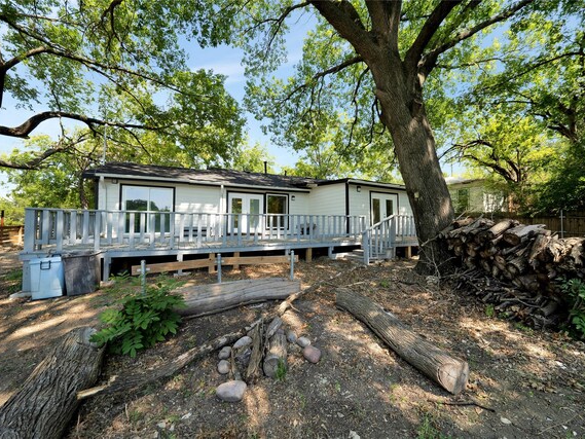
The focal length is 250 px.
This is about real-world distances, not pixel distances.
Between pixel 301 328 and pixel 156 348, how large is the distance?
5.66ft

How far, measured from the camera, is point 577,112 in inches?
354

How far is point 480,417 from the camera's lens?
6.39ft

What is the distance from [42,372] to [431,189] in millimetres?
6208

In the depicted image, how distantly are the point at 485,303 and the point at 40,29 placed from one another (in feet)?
50.7

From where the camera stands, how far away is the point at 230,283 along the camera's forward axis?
392cm

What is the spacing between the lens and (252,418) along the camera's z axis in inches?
80.3

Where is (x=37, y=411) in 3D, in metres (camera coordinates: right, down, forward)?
(-1.92, 1.45, 1.96)

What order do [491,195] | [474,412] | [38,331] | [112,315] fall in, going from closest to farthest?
[474,412] < [112,315] < [38,331] < [491,195]

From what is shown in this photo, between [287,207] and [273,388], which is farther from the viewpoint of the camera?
[287,207]

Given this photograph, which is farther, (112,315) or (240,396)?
(112,315)

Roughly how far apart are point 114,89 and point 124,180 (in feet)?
22.1

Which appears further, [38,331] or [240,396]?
[38,331]

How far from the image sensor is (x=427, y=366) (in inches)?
91.8

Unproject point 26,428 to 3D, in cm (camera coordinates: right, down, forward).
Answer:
(-191, 150, 186)

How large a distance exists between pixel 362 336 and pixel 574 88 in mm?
10747

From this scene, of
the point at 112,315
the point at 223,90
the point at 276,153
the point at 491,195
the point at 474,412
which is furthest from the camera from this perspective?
the point at 276,153

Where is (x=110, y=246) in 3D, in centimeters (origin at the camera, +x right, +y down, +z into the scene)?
(-446, 66, 630)

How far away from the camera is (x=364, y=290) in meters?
4.51

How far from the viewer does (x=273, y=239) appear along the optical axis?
30.4ft

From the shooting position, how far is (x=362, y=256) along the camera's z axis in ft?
26.4

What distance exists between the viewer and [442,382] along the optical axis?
7.22ft

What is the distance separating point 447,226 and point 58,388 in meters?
6.07
